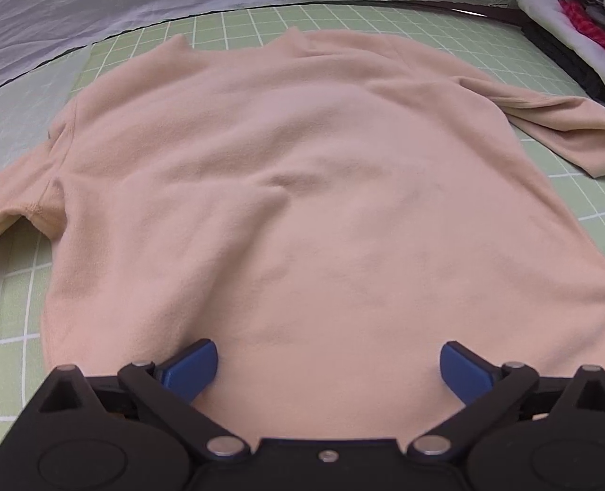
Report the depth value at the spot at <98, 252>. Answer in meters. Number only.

0.162

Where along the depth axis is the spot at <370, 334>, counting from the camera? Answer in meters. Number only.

0.160

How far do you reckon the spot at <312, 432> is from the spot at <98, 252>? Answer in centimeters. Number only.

13.6

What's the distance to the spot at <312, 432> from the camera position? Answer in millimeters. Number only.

133

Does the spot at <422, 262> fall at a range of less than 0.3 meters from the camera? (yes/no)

yes

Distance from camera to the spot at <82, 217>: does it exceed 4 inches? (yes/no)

yes

